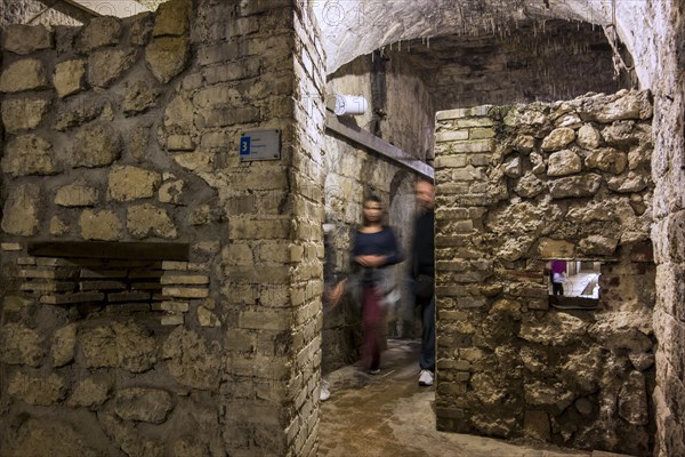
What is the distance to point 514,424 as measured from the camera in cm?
319

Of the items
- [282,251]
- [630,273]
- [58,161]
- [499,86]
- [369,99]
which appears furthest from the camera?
[499,86]

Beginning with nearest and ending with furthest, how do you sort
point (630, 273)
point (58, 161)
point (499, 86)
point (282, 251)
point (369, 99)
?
point (282, 251) → point (58, 161) → point (630, 273) → point (369, 99) → point (499, 86)

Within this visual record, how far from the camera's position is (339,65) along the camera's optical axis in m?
3.97

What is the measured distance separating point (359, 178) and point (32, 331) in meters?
3.44

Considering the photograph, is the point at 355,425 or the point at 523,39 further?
the point at 523,39

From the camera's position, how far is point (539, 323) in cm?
315

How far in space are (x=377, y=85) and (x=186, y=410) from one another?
173 inches

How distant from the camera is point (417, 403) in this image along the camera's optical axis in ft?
12.5

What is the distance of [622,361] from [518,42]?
442 centimetres

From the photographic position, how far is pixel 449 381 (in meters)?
3.34

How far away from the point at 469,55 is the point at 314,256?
16.3 feet

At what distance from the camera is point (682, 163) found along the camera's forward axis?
203 centimetres

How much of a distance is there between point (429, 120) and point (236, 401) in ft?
20.0

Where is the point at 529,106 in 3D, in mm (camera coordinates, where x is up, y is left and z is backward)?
(842, -1292, -3215)

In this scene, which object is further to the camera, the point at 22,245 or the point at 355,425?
the point at 355,425

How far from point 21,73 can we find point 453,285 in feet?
9.58

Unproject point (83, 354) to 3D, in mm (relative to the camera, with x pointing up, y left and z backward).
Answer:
(-627, 1285, -2307)

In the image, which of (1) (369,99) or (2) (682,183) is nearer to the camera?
(2) (682,183)

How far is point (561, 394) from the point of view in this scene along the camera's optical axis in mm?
3066

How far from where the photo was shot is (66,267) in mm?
2379

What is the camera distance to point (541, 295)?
10.3 feet

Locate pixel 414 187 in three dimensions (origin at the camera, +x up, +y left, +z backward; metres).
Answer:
(0.61, -1.09, -7.00)
